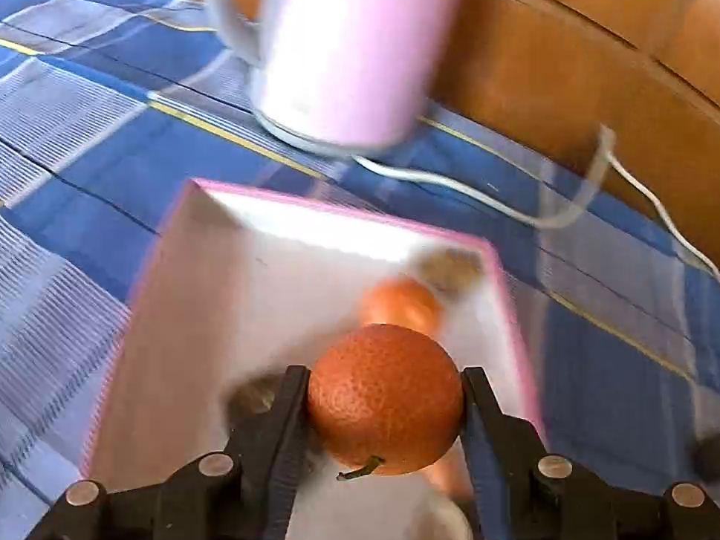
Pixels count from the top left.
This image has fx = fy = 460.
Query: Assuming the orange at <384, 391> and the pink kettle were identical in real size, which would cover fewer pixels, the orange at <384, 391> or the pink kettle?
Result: the pink kettle
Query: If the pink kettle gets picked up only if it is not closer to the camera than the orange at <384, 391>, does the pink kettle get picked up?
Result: yes
